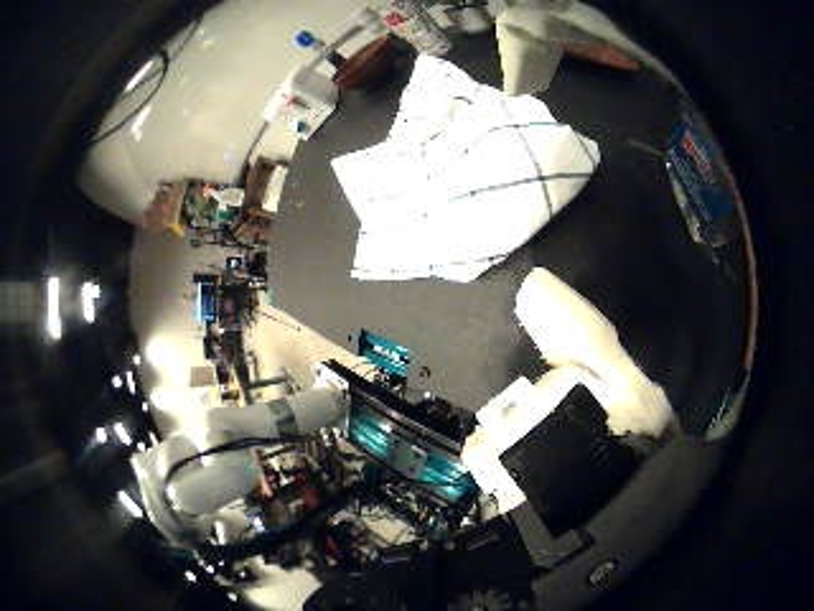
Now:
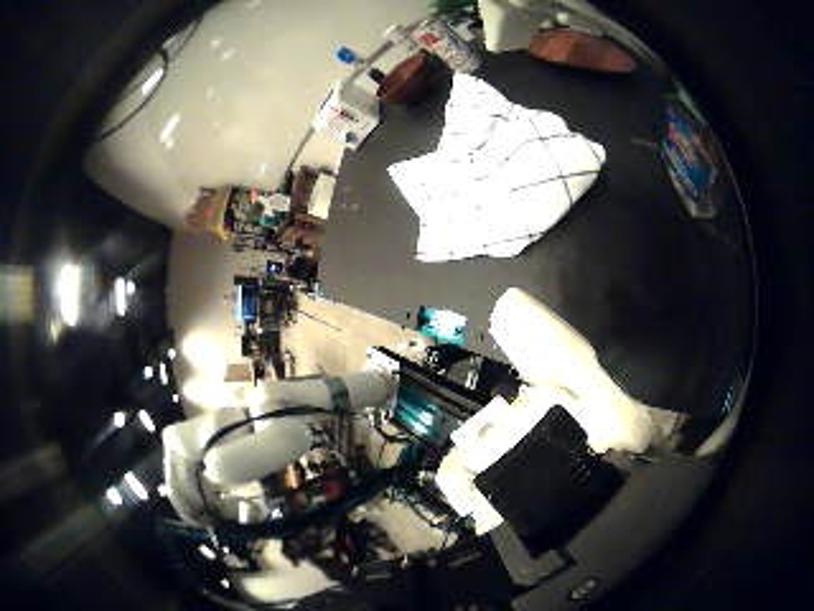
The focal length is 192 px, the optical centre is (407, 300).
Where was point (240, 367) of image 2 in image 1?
[203, 371]
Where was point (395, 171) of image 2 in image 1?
[339, 166]
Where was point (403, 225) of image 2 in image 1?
[344, 230]
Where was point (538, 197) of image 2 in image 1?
[507, 203]
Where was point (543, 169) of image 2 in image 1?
[515, 166]
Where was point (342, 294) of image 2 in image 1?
[284, 305]
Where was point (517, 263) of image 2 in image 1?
[474, 289]
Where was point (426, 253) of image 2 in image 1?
[364, 269]
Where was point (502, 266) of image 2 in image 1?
[455, 291]
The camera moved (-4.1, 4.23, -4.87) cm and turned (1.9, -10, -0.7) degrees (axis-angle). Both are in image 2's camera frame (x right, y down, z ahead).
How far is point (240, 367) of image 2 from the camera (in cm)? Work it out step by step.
Match in image 1: (203, 371)
Lens distortion: too large to triangulate
Estimated depth ~ 351.3 cm
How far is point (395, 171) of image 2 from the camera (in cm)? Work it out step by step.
Match in image 1: (339, 166)
Lens distortion: too large to triangulate
Estimated depth ~ 36.5 cm
